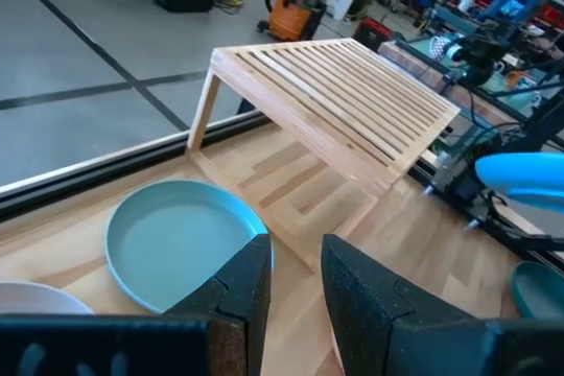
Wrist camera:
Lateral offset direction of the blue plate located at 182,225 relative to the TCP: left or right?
The blue plate located at 182,225 lies to the gripper's left.
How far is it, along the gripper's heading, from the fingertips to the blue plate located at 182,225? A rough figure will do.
Depth-wise, along the approach, the blue plate located at 182,225 lies in front of the fingers by 28 cm.
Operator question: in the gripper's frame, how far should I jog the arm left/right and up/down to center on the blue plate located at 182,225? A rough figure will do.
To center the blue plate located at 182,225 on the tool axis, the gripper moves 12 cm left and 12 cm down.
